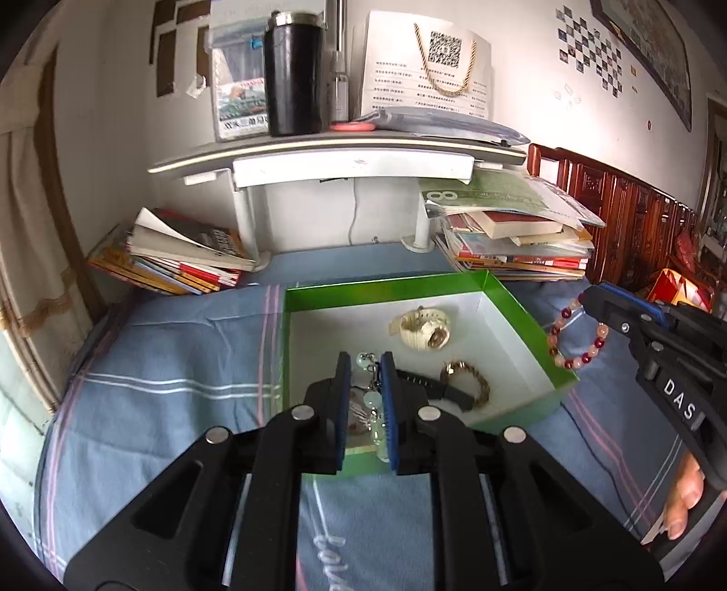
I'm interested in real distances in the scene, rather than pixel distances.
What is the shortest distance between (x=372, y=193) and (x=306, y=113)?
305 mm

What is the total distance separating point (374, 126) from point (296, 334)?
27.6cm

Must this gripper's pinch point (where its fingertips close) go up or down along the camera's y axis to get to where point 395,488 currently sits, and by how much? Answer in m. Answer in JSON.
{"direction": "down", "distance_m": 0.145}

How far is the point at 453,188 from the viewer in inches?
14.81

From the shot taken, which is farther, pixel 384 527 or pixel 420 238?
pixel 420 238

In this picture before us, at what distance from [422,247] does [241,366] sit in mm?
418

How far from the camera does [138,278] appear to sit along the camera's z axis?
14.84 inches

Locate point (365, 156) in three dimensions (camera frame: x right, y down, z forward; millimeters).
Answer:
(2, -125, 244)

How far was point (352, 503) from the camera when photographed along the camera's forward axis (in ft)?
0.63

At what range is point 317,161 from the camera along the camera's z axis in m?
0.24

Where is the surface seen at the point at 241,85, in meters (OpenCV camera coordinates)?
(-0.161, -0.269, 0.273)

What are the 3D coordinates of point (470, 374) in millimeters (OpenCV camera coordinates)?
(128, 103, 306)

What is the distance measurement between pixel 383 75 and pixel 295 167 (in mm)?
251

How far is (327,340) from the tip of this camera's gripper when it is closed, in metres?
0.23

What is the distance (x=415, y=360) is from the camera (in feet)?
1.07

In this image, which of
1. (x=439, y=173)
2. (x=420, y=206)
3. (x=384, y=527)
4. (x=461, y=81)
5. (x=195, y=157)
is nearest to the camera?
(x=384, y=527)

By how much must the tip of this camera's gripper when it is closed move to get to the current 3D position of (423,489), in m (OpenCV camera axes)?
(0.055, 0.147, 0.069)

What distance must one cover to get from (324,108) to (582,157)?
789 millimetres

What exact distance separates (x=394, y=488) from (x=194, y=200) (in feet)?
1.91

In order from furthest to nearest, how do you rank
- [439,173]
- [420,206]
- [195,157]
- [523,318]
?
1. [420,206]
2. [523,318]
3. [439,173]
4. [195,157]

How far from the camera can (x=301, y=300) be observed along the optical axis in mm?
334

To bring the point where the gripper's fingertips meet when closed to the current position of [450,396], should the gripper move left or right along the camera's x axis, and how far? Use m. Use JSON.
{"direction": "right", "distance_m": 0.093}

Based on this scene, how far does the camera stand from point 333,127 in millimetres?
309

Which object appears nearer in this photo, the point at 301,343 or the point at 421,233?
the point at 301,343

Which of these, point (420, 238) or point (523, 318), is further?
point (420, 238)

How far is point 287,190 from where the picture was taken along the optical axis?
522 mm

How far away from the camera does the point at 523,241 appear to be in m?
0.38
